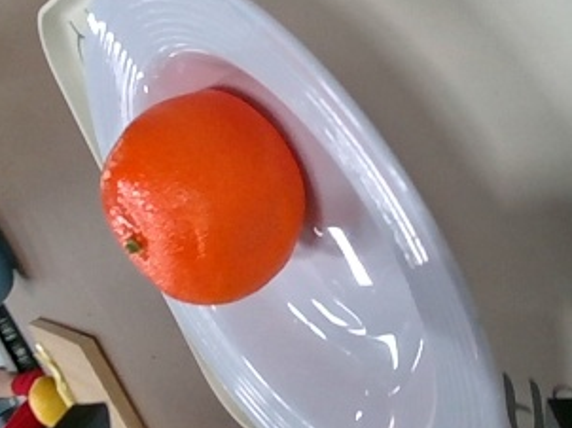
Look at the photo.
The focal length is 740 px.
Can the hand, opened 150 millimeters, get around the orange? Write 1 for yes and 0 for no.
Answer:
1
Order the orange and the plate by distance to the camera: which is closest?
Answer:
the orange
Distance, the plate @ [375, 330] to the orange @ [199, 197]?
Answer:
94 millimeters
